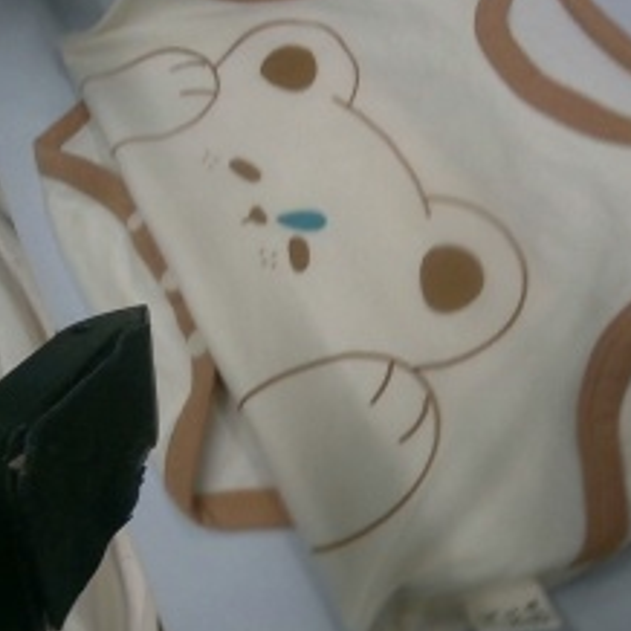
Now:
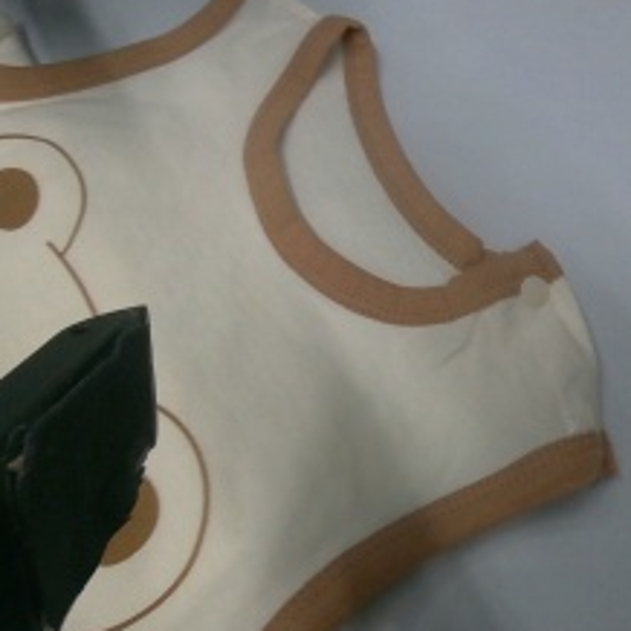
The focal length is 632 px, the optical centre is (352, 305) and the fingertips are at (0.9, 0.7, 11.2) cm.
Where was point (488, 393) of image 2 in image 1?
out of view
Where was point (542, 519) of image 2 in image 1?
out of view
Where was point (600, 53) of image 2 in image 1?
out of view
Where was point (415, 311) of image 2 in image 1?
out of view
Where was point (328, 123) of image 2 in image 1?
[542, 7]
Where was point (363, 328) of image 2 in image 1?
[610, 150]
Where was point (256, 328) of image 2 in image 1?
[521, 153]
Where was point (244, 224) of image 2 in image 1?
[490, 81]
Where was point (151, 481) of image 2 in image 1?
[472, 254]
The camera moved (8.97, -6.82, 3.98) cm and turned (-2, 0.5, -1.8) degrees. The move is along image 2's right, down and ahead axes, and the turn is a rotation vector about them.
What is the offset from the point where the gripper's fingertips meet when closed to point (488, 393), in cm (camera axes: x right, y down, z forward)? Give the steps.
Same point in image 1: out of view, so can't triangulate
Estimated depth ≈ 17.1 cm
Right of the camera = (x − centre x) × depth / focal length = (488 − 352) × 17.1 / 632 = 3.7 cm
Down from the camera = (y − centre y) × depth / focal length = (393 − 305) × 17.1 / 632 = 2.4 cm
From the fingertips = (right, down, depth) − fingertips = (3.7, 2.4, 17.1) − (0.9, 0.7, 11.2) = (2.8, 1.7, 5.9) cm
If I closed now, would that point be between the fingertips? no
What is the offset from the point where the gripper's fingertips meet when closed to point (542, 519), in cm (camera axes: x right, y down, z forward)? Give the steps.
Same point in image 1: out of view, so can't triangulate
Estimated depth ≈ 15.7 cm
Right of the camera = (x − centre x) × depth / focal length = (542 − 352) × 15.7 / 632 = 4.7 cm
Down from the camera = (y − centre y) × depth / focal length = (519 − 305) × 15.7 / 632 = 5.3 cm
From the fingertips = (right, down, depth) − fingertips = (4.7, 5.3, 15.7) − (0.9, 0.7, 11.2) = (3.8, 4.6, 4.5) cm
If I closed now, would that point be between the fingertips? no
